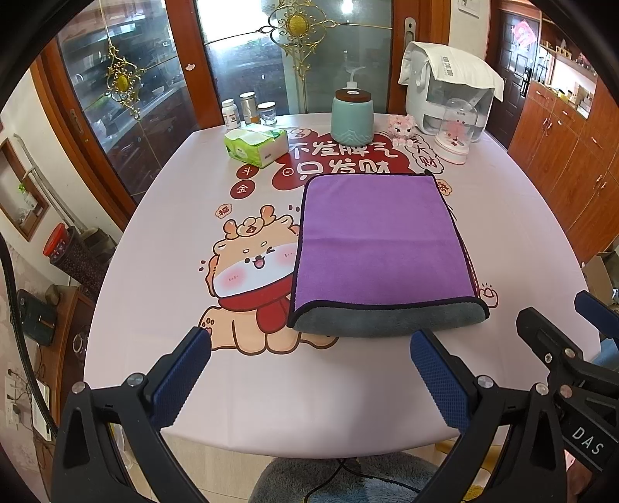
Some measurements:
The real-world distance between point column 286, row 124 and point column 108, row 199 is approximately 1066 mm.
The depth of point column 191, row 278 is 371 mm.
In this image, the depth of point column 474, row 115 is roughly 398 mm.
